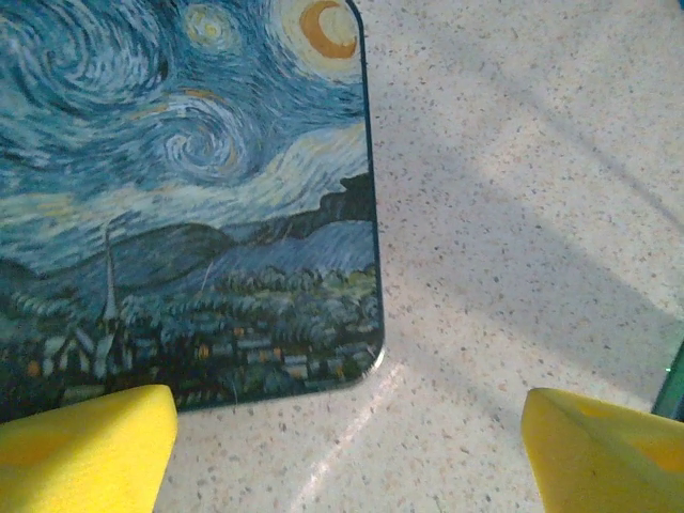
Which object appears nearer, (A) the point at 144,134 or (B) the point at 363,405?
(A) the point at 144,134

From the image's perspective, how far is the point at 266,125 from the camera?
0.119 m

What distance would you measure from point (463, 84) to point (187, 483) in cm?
25.4

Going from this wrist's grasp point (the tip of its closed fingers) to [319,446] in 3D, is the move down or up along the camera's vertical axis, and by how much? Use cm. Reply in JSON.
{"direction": "down", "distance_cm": 5.3}

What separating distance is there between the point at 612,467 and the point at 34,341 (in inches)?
4.50

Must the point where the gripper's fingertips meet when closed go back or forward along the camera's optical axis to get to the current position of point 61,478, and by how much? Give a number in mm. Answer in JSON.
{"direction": "back", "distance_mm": 35}

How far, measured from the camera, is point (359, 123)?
0.132m

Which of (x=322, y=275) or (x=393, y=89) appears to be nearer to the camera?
(x=322, y=275)

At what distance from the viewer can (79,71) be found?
0.334 feet

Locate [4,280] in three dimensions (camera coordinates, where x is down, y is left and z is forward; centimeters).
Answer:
(0.5, 7.4, 9.1)

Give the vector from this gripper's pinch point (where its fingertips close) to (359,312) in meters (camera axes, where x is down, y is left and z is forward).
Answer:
(-0.017, -0.004, 0.031)

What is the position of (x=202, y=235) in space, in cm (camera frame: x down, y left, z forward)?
(-0.5, 3.6, 10.9)

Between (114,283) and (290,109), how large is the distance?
0.068 metres

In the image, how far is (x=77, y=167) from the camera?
0.325ft

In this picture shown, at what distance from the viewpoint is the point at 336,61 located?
13.1 centimetres

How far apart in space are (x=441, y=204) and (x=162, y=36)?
0.165m

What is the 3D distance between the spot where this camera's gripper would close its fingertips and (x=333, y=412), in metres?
0.108

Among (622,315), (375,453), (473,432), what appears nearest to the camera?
(375,453)

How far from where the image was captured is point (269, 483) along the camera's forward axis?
0.586ft

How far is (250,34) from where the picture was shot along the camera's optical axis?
0.120 m

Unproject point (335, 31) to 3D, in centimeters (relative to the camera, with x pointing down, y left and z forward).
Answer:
(-7.2, 0.2, 13.2)

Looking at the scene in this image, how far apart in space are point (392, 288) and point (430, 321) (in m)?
0.028

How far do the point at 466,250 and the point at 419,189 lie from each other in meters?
0.045

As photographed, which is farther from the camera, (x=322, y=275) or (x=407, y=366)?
(x=407, y=366)

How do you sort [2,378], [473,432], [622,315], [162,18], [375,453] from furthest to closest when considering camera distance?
[622,315] → [473,432] → [375,453] → [162,18] → [2,378]

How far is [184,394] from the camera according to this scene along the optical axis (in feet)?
0.335

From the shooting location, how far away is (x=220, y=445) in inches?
6.81
